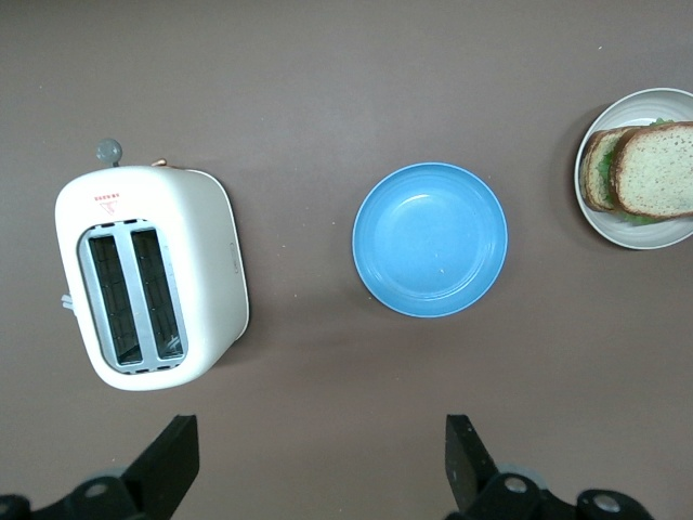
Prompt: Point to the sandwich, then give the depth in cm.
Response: (650,167), 48.3 cm

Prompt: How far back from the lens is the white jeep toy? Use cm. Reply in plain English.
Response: I can't spot any white jeep toy.

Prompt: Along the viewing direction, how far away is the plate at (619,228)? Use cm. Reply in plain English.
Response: In this image, the depth of the plate at (619,228) is roughly 54.5 cm.

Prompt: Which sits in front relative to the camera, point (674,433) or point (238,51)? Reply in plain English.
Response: Depth-wise, of point (674,433) and point (238,51), the nearer is point (238,51).

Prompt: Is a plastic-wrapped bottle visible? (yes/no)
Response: no

